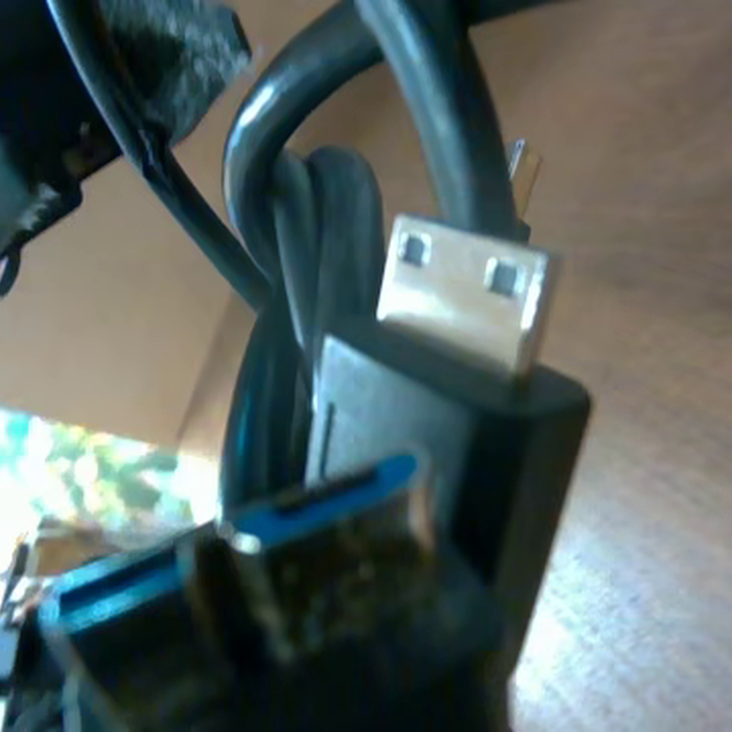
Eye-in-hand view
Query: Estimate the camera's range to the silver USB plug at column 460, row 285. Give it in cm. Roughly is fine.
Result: Looks like 9 centimeters.
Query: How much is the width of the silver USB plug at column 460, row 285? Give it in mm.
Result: It measures about 17 millimeters.
